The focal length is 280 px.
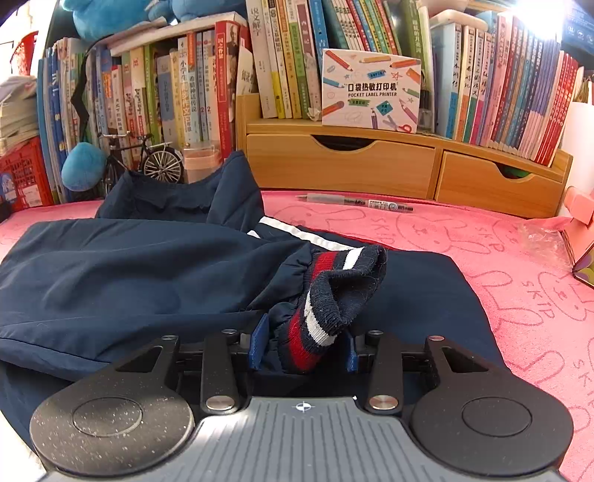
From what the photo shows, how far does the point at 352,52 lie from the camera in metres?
0.24

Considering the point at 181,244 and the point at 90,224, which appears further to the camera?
the point at 90,224

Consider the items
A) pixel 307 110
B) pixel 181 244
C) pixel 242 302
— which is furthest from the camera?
pixel 307 110

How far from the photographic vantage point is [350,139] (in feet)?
1.00

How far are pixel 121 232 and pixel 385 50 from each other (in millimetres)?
378

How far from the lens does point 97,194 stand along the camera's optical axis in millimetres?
345

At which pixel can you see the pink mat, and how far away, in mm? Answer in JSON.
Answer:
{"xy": [482, 260], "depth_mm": 234}

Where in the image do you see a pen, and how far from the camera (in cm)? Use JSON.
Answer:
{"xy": [356, 202], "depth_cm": 31.7}

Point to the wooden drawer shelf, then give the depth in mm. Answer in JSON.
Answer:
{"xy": [371, 167], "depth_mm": 312}

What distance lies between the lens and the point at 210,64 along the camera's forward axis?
28.4 centimetres

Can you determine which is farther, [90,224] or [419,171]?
[419,171]

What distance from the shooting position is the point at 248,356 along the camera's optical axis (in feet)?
0.28

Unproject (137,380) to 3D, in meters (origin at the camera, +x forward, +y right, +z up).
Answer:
(0.059, -0.045, -0.034)

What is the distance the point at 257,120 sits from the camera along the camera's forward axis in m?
0.33

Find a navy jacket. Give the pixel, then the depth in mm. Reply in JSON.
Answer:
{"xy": [129, 266], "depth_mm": 155}

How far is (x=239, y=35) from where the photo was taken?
10.04 inches

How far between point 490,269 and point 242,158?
25.4 cm

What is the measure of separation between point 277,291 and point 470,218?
0.28 m

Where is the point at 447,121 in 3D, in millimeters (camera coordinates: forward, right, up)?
(294, 186, 174)

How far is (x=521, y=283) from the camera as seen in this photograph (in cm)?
20.4

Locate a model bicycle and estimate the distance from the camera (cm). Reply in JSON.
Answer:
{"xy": [148, 159], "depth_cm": 34.1}

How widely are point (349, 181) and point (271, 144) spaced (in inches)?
4.01
